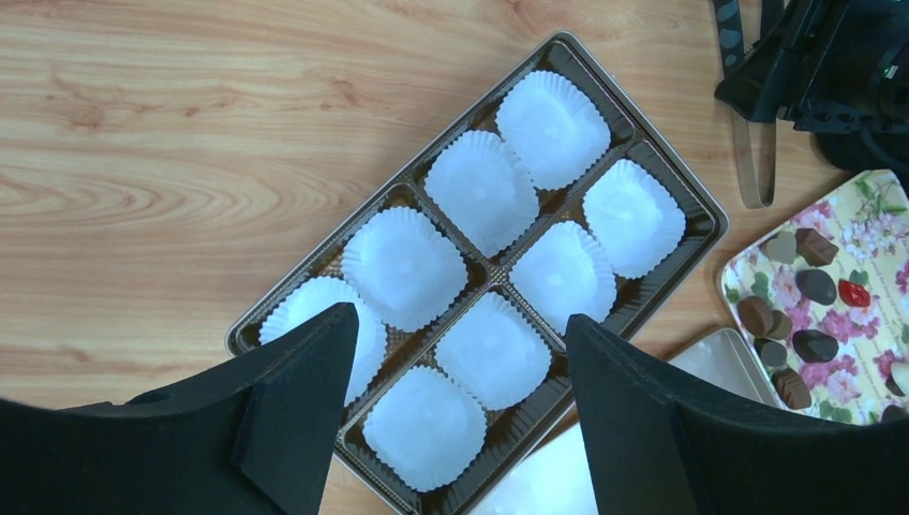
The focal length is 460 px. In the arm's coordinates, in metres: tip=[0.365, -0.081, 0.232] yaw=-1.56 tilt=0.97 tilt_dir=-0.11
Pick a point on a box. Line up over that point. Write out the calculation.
Box: pixel (702, 215)
Going straight down, the gripper lands at: (417, 308)
Offset right in the picture ≈ 0.219 m
Offset up in the picture ≈ 0.076 m
Picture right, in the arm's axes = (cos(yaw), sin(yaw)) = (cos(-1.56), sin(-1.56)) = (0.011, -1.000)
Picture up, in the arm's axes = (-sin(yaw), cos(yaw)) = (1.000, 0.011)
Move = offset right * picture right + offset up * picture up = 0.219 * (0.011, -1.000) + 0.076 * (1.000, 0.011) = (0.078, -0.218) m
Target = tip + move = (0.365, -0.081) + (0.078, -0.218) = (0.443, -0.299) m
Distance to move = sqrt(0.078^2 + (-0.218)^2) = 0.232 m
Lined up to begin with (within 0.02 m)? 0.232 >= 0.02, so no
